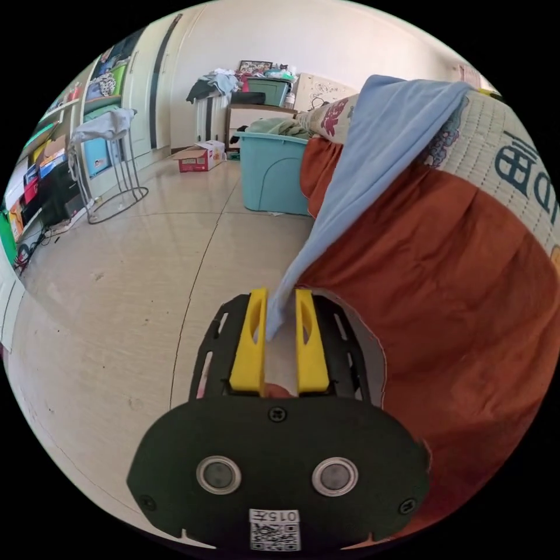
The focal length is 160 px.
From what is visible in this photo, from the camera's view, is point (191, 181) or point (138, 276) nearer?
point (138, 276)

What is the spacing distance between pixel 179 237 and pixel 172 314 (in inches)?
12.40

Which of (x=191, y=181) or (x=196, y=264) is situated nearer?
(x=196, y=264)

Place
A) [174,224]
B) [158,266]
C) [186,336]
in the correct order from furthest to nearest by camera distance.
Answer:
[174,224] > [158,266] > [186,336]

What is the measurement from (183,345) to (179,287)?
0.161 metres

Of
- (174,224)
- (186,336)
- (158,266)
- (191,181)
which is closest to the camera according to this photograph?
(186,336)

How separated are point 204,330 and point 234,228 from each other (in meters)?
0.395

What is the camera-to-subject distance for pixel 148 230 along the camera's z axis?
0.510 m

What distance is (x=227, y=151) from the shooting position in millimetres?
1273

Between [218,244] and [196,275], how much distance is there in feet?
0.459

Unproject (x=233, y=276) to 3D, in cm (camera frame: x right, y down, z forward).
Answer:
(-13.5, -2.7, 44.1)

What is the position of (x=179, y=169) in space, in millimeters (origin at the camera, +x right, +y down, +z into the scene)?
(-826, -939, 966)

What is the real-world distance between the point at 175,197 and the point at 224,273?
2.167 ft

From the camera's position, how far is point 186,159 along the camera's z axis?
900 millimetres

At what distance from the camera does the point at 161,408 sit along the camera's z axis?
211 millimetres

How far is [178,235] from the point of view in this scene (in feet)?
1.675

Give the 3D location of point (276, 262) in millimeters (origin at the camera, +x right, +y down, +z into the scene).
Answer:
(-17, -71, 500)

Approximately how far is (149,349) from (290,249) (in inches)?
19.71

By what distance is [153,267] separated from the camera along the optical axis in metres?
0.409

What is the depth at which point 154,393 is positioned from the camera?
224 millimetres

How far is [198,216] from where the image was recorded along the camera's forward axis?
60.1cm

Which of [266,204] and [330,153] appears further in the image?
[266,204]

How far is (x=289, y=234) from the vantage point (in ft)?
1.990
